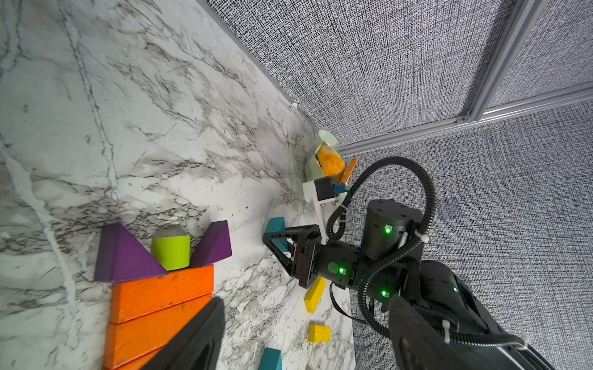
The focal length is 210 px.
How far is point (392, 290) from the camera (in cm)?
24.5
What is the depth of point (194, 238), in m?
0.236
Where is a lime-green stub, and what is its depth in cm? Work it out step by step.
Pixel: (170, 248)
Opposite edges: (169, 237), (172, 269)
Apparent size = √((172 − 169)² + (269 − 237)²) = 32 px
Physical size ≈ 2.9 cm
Depth = focal length × physical size ÷ apparent size = 210 × 2.9 ÷ 32 = 19.0 cm
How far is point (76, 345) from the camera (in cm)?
14.7
